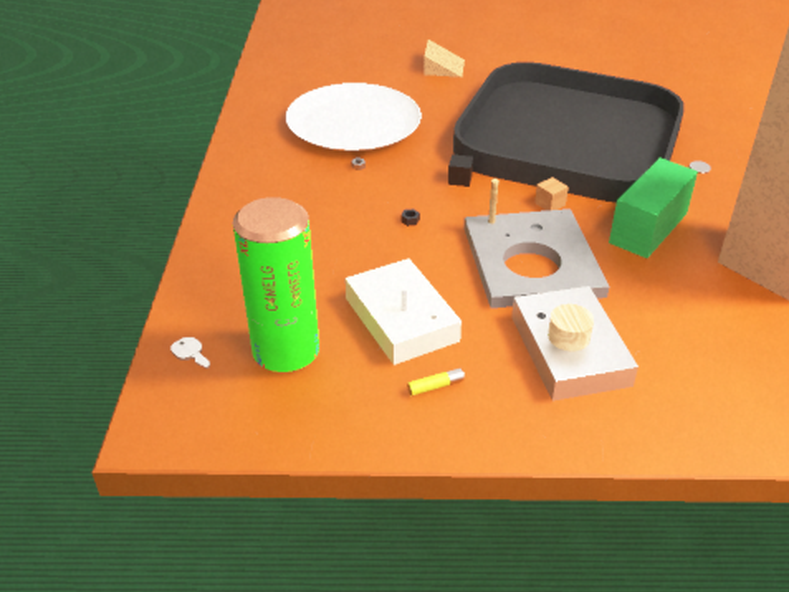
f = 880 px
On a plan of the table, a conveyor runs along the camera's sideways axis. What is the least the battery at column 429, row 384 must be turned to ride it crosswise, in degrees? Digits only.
69
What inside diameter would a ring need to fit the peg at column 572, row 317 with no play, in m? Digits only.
0.034
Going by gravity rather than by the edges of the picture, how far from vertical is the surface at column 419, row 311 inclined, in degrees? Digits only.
90
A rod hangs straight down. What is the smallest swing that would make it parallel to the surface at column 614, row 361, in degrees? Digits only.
88
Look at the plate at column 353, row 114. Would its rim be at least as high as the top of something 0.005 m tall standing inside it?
yes
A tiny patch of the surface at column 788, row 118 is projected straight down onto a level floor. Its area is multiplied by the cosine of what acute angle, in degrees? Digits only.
90
